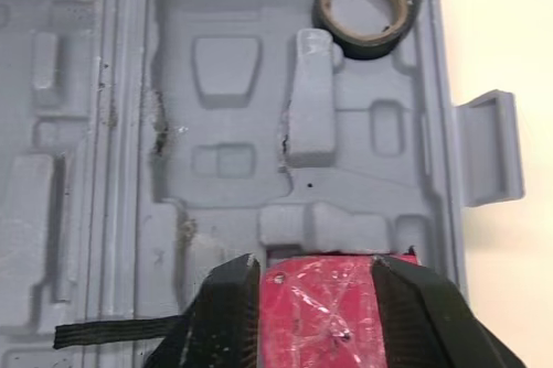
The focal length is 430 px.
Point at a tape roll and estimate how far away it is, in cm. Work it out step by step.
Pixel: (358, 46)
Opposite edges: (314, 13), (414, 13)
Size in pixels = 414 - 314 = 100 px
True size: about 4.0 cm
Distance = focal length * true size / size in pixels = 430 * 4.0 / 100 = 17.2 cm
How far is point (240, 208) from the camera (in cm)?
16.4
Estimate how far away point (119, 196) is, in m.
0.15
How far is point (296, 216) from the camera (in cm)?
15.8
